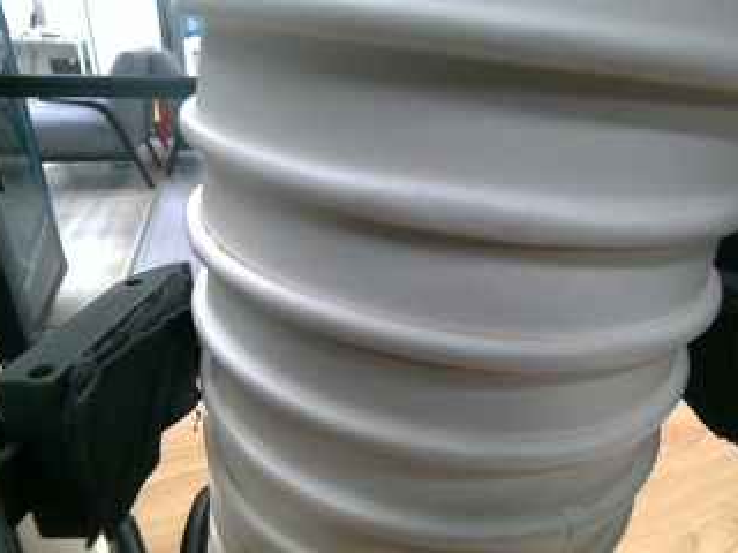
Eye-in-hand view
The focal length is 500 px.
The ribbed rims near (x=448, y=346) is how far from the camera?
=> 4.8 centimetres
The spot at (x=12, y=291) is how far from the camera?
=> 127.5 centimetres
The spot at (x=63, y=342) is how far from the camera?
=> 6.9 centimetres
The spot at (x=102, y=351) is how far from the camera?
=> 6.9 centimetres
The spot at (x=111, y=120) is how far from the camera?
=> 284.4 centimetres
The spot at (x=732, y=411) is how far from the camera?
=> 8.0 centimetres
From the camera's viewpoint, is the spot at (x=109, y=114) closer in than the spot at (x=206, y=107)?
=> no
